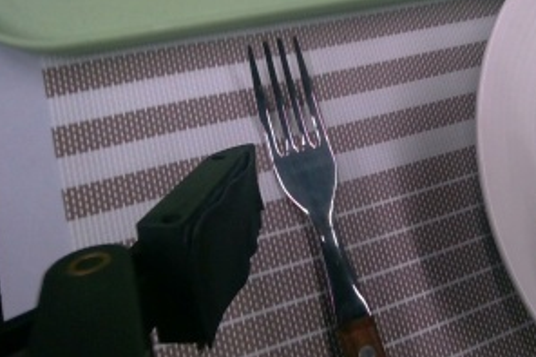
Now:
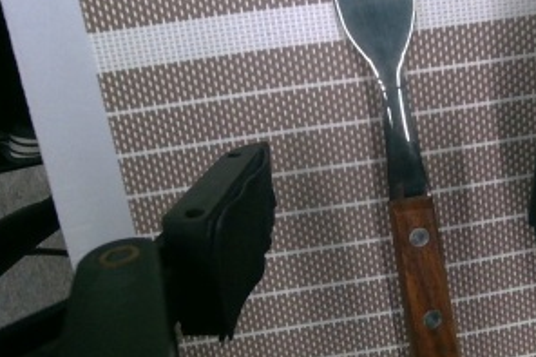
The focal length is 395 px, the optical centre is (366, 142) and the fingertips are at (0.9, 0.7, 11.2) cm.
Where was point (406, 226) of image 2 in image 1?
[354, 346]
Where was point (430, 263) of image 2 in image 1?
out of view
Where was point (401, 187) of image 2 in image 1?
[345, 308]
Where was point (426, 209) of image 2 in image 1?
[369, 327]
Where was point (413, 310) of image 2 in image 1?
out of view
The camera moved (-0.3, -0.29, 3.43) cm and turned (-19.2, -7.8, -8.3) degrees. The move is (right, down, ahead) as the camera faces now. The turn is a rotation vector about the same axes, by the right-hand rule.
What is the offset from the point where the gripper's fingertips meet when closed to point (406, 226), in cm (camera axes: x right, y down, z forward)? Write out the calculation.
Same point in image 1: (354, 346)
Lens distortion: small
Without the rotation = (354, 346) rotated by (19.2, 7.8, 8.3) degrees = (389, 199)
Disparity in y = 199 - 226 = -27 px
Pixels from centre = 199 - 142 = 57 px
Depth = (focal length · move down - pixels from centre · move ahead) / disparity = (395 · (-0.29) - 57 · 3.43) / (-27) = (-114.55 - 195.51) / (-27) = -310.06 / (-27) = 11.5 cm
Right of the camera = (x - centre x) · depth / focal length = (406 - 366) · 11.5 / 395 = 1.2 cm
Down from the camera = (y - centre y) · depth / focal length = (226 - 142) · 11.5 / 395 = 2.4 cm
Offset = (right, down, depth) - fingertips = (1.2, 2.4, 11.5) - (0.9, 0.7, 11.2) = (0.3, 1.7, 0.3) cm
If I closed now, would that point be between the fingertips? maybe
